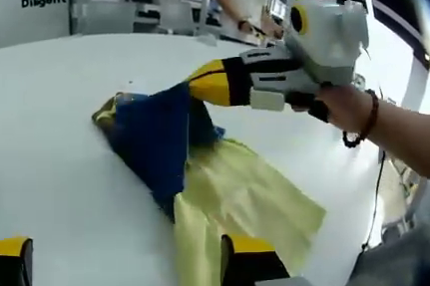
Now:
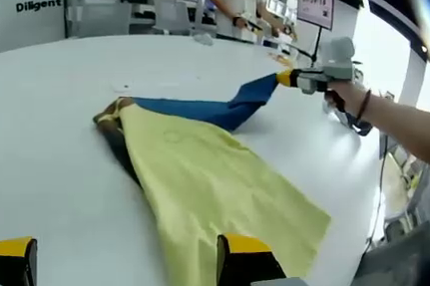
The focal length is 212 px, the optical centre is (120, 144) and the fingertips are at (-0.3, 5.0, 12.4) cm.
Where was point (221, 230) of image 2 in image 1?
[222, 225]
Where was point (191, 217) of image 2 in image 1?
[190, 211]
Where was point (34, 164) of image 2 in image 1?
[35, 158]
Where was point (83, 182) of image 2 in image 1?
[82, 177]
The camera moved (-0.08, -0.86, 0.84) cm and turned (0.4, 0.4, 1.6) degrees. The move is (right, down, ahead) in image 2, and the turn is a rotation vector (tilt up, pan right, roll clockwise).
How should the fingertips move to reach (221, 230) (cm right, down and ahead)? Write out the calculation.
Same point in image 1: (222, 225)
Lens distortion: too large to triangulate
Depth by eye ≈ 20.4 cm
Right of the camera ≈ 11.4 cm
Down from the camera ≈ 9.7 cm
From the fingertips = (right, down, depth) - fingertips = (11.4, 9.7, 20.4) - (-0.3, 5.0, 12.4) = (11.7, 4.7, 8.0) cm
Would closing now pinch that exact spot? no
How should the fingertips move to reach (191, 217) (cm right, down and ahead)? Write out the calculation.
Same point in image 1: (190, 211)
Lens distortion: too large to triangulate
Depth by eye ≈ 21.6 cm
Right of the camera ≈ 7.8 cm
Down from the camera ≈ 8.1 cm
From the fingertips = (right, down, depth) - fingertips = (7.8, 8.1, 21.6) - (-0.3, 5.0, 12.4) = (8.1, 3.1, 9.2) cm
Would closing now pinch that exact spot? no
